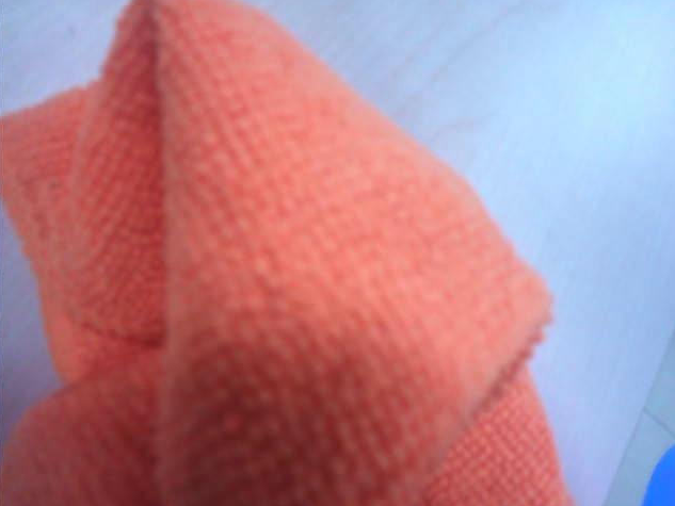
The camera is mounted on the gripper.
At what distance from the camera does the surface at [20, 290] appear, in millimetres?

Around 89 mm

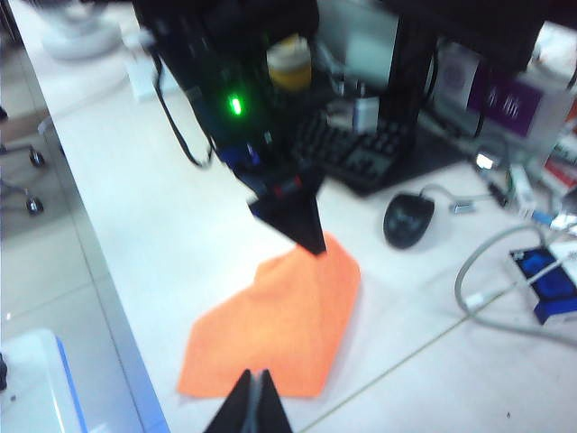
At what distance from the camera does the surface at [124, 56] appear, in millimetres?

Around 1080 mm

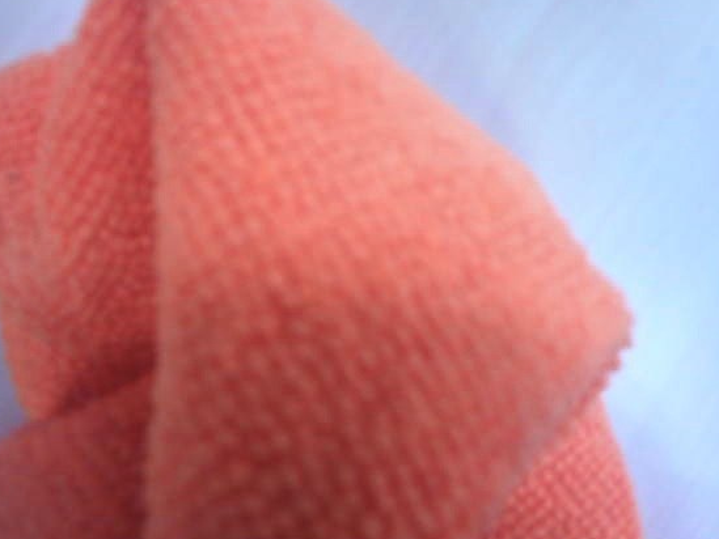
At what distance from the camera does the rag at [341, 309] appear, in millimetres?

Around 65 mm

